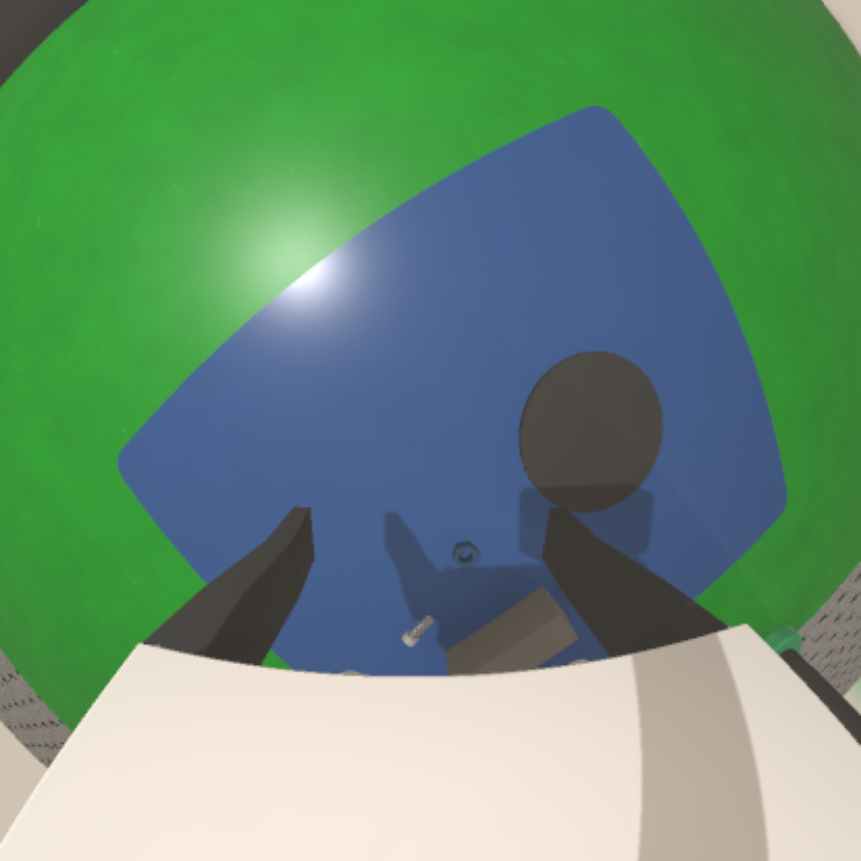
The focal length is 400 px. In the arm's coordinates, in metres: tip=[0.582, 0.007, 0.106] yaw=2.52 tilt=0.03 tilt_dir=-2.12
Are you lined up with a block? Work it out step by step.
Block: at (514, 639)
Where the gripper would land: (421, 469)
Offset right in the picture ≈ 0.055 m
Offset up in the picture ≈ -0.094 m
Picture right, in the arm's axes = (cos(yaw), sin(yaw)) = (cos(2.52), sin(2.52)) = (-0.813, 0.582)
Picture up, in the arm's axes = (-sin(yaw), cos(yaw)) = (-0.582, -0.813)
Move = offset right × picture right + offset up × picture up = 0.055 × (-0.813, 0.582) + (-0.094) × (-0.582, -0.813) = (0.010, 0.108) m
Goal = tip + move = (0.582, 0.007) + (0.010, 0.108) = (0.592, 0.115) m
Length of the move = √(0.010² + 0.108²) = 0.108 m
Lined up (within 0.02 m)? 0.108 ≥ 0.02, so no
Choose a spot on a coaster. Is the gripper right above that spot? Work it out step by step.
Coaster: at (591, 431)
Where the gripper would land: (421, 469)
Offset right in the picture ≈ 0.093 m
Offset up in the picture ≈ 0.023 m
Picture right, in the arm's axes = (cos(yaw), sin(yaw)) = (cos(2.52), sin(2.52)) = (-0.813, 0.582)
Picture up, in the arm's axes = (-sin(yaw), cos(yaw)) = (-0.582, -0.813)
Move = offset right × picture right + offset up × picture up = 0.093 × (-0.813, 0.582) + 0.023 × (-0.582, -0.813) = (-0.089, 0.035) m
Goal = tip + move = (0.582, 0.007) + (-0.089, 0.035) = (0.493, 0.042) m
Length of the move = √((-0.089)² + 0.035²) = 0.096 m
Lined up (within 0.02 m)? 0.096 ≥ 0.02, so no
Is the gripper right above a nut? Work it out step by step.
Nut: at (464, 548)
Where the gripper would land: (421, 469)
Offset right in the picture ≈ 0.025 m
Offset up in the picture ≈ -0.044 m
Picture right, in the arm's axes = (cos(yaw), sin(yaw)) = (cos(2.52), sin(2.52)) = (-0.813, 0.582)
Picture up, in the arm's axes = (-sin(yaw), cos(yaw)) = (-0.582, -0.813)
Move = offset right × picture right + offset up × picture up = 0.025 × (-0.813, 0.582) + (-0.044) × (-0.582, -0.813) = (0.005, 0.050) m
Goal = tip + move = (0.582, 0.007) + (0.005, 0.050) = (0.587, 0.057) m
Length of the move = √(0.005² + 0.050²) = 0.050 m
Lined up (within 0.02 m)? 0.050 ≥ 0.02, so no
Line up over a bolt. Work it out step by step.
Bolt: at (416, 631)
Where the gripper would land: (421, 469)
Offset right in the picture ≈ 0.000 m
Offset up in the picture ≈ -0.103 m
Picture right, in the arm's axes = (cos(yaw), sin(yaw)) = (cos(2.52), sin(2.52)) = (-0.813, 0.582)
Picture up, in the arm's axes = (-sin(yaw), cos(yaw)) = (-0.582, -0.813)
Move = offset right × picture right + offset up × picture up = 0.000 × (-0.813, 0.582) + (-0.103) × (-0.582, -0.813) = (0.060, 0.084) m
Goal = tip + move = (0.582, 0.007) + (0.060, 0.084) = (0.642, 0.091) m
Length of the move = √(0.060² + 0.084²) = 0.103 m
Lined up before moving (within 0.02 m)? 0.103 ≥ 0.02, so no
